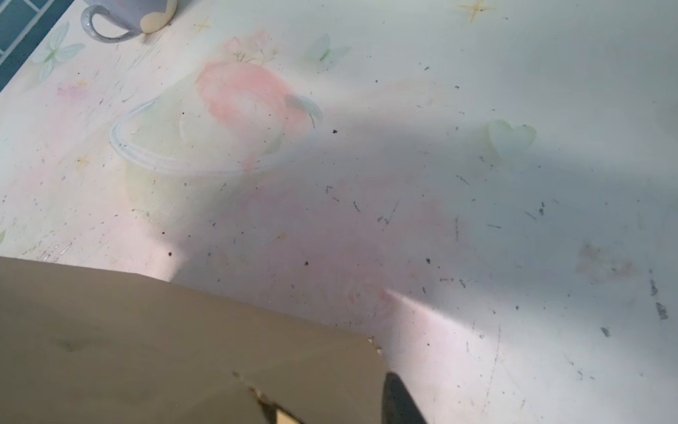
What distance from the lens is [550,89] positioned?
27.7 centimetres

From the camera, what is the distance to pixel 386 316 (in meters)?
0.251

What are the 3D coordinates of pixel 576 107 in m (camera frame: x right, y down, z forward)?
(0.182, -0.076, 0.267)

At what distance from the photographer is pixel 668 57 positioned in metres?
0.262

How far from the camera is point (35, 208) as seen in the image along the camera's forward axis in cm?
39.9

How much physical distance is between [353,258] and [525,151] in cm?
15.4

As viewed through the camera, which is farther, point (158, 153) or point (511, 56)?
point (158, 153)

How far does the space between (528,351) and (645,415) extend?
2.39 inches

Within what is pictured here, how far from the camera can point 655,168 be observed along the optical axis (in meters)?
0.239

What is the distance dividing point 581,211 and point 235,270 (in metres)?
0.268

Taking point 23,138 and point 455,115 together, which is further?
point 23,138

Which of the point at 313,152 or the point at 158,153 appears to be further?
the point at 158,153

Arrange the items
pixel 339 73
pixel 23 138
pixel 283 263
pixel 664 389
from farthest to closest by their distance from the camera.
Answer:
pixel 23 138 > pixel 339 73 > pixel 283 263 > pixel 664 389

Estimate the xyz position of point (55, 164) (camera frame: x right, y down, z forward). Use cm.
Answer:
(-36.7, -5.8, 41.8)

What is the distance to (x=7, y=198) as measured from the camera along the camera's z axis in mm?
421

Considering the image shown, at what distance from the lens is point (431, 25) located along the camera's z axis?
1.086 ft

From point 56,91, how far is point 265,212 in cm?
42.5

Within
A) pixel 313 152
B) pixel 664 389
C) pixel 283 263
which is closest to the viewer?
pixel 664 389

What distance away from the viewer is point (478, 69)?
300 mm

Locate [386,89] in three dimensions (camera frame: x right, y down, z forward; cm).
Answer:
(4.5, -10.8, 31.9)

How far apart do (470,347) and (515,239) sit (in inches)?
3.04

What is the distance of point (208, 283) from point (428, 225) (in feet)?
0.638

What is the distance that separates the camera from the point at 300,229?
0.293 m
